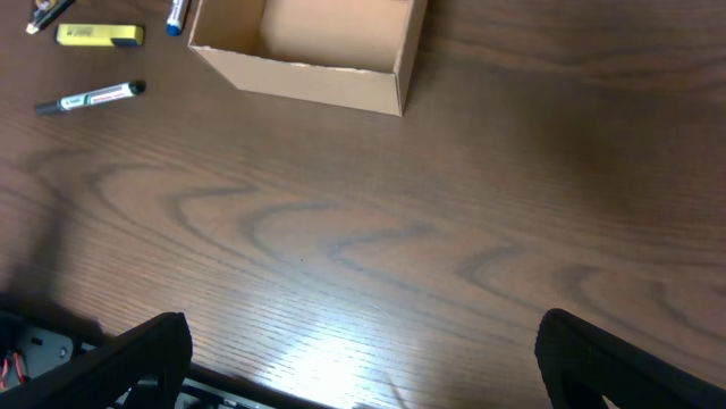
In the actual world, the spot at pixel [464, 233] is how far from the spot at pixel [284, 350]? Answer in meters. Just the number.
0.221
What's the length of the vector from the spot at pixel [296, 306] to the spot at pixel [163, 174]? Answer in meters. Just the number.
0.217
What's the depth to the spot at pixel [277, 252]? Answer in meters. Just the number.
0.394
distance camera the spot at pixel [163, 174]
Answer in meters. Just the number.
0.424
how far the spot at pixel [698, 51] from the spot at pixel [277, 252]
Answer in meters. Just the number.
0.466
Is the spot at pixel [242, 282] less than 0.2 m from the camera?
no
Need depth of the spot at pixel [284, 350] from the camera. Answer in meters. Just the number.
0.382
